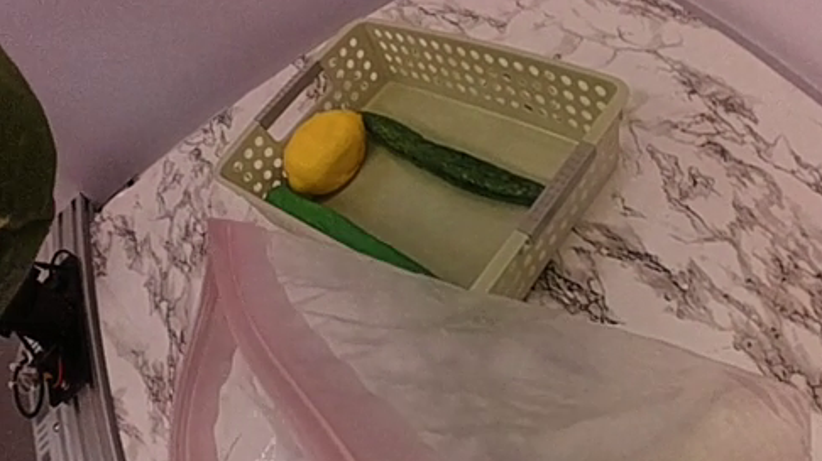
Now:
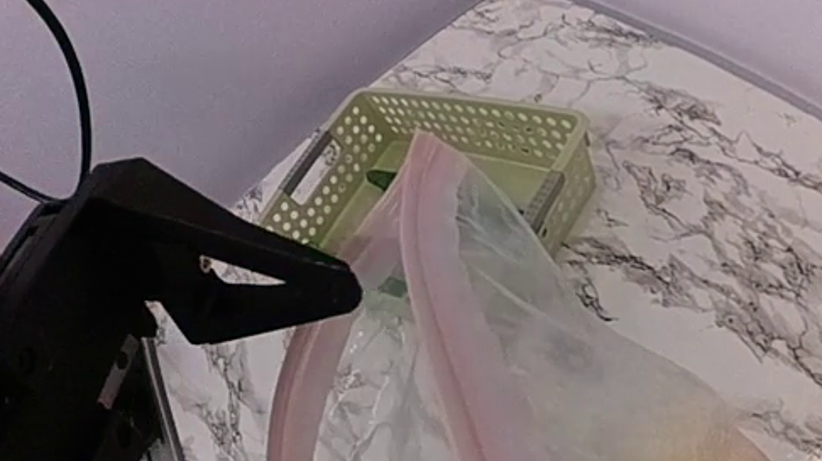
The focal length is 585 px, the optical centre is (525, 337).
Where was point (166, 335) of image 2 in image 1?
[107, 265]
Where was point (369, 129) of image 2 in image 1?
[365, 65]
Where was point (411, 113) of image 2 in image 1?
[416, 54]
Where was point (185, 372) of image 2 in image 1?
[124, 310]
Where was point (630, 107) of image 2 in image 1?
[659, 85]
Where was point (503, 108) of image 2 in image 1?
[527, 62]
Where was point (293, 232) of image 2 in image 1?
[265, 172]
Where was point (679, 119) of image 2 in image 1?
[713, 108]
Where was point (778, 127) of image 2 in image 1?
[819, 138]
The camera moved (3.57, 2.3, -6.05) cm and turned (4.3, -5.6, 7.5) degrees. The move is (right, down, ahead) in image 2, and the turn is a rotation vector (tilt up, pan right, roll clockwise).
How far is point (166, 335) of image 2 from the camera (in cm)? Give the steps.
In image 1: (107, 265)
Lens distortion: too large to triangulate
Depth by eye ≈ 65.9 cm
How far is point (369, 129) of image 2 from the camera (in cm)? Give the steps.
In image 1: (365, 65)
Lens distortion: too large to triangulate
Depth by eye ≈ 60.8 cm
